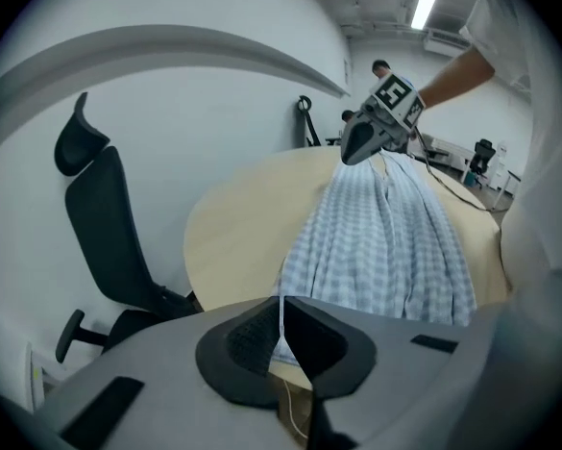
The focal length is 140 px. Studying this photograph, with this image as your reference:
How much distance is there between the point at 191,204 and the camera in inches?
28.92

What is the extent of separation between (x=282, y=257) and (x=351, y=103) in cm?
482.0

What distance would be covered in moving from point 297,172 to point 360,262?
1.256 ft

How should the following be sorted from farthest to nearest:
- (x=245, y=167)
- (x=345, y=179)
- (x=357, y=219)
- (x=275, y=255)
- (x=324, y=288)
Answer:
(x=245, y=167) > (x=345, y=179) > (x=357, y=219) > (x=275, y=255) > (x=324, y=288)

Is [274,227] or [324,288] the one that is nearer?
[324,288]

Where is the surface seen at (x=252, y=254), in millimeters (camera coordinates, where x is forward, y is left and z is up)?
(233, 47, -48)

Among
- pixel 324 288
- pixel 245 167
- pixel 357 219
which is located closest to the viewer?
pixel 324 288

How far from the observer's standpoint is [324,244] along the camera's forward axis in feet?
0.754

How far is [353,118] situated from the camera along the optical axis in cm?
24.7

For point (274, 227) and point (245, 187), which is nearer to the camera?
point (274, 227)

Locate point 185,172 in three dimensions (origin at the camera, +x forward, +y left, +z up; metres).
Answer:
(0.660, 0.499, 0.275)

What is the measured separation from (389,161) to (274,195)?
55.4 centimetres

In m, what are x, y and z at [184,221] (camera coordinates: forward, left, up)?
(0.723, 0.533, 0.019)

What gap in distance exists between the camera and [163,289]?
1.304 ft

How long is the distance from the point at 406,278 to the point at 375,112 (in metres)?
0.288

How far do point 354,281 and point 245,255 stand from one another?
16.8cm

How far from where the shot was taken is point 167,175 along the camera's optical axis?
0.583 m

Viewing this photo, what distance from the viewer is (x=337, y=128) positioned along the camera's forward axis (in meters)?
2.533

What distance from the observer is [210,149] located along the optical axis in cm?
74.2

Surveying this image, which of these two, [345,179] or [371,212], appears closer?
[371,212]

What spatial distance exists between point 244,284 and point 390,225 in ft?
0.907

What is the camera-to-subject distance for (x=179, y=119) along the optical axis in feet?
1.754

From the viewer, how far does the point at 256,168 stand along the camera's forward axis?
577 millimetres
